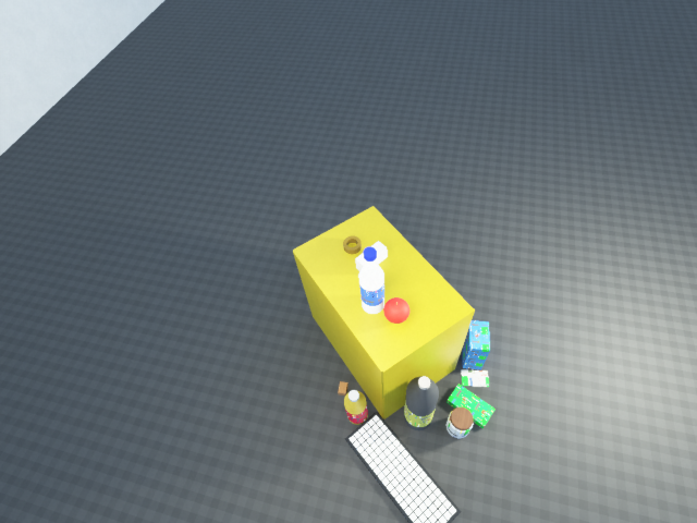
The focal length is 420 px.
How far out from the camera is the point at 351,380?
1432mm

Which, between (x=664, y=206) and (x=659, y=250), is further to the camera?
(x=664, y=206)

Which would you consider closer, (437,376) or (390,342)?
(390,342)

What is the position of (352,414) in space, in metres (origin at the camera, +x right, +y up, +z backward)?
(0.011, -0.454, -1.259)

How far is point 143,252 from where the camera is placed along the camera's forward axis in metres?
1.833

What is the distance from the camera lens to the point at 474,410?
1.319 meters

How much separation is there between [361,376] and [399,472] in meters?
0.293

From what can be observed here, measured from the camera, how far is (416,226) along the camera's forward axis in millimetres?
1800

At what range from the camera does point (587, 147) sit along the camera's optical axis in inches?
78.56

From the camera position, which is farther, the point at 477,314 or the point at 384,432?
the point at 477,314

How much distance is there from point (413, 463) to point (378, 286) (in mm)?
604

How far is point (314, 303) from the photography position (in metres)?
1.395

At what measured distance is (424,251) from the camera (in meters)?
1.721

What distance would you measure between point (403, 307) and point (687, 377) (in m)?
1.025

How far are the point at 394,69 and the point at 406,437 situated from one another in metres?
2.061

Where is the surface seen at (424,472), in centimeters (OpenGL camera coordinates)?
(22.1, -61.5, -123.9)

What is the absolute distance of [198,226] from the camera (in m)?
1.897
